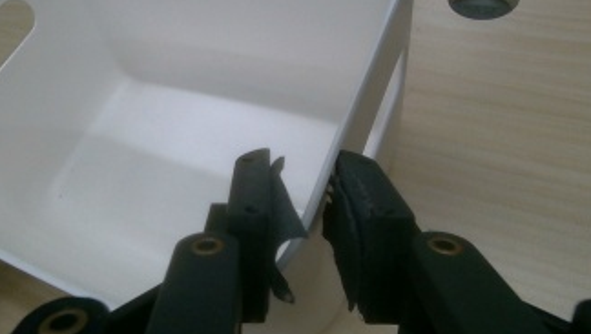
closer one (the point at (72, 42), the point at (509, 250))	point at (509, 250)
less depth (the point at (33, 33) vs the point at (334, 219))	point at (334, 219)
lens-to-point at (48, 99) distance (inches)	10.8
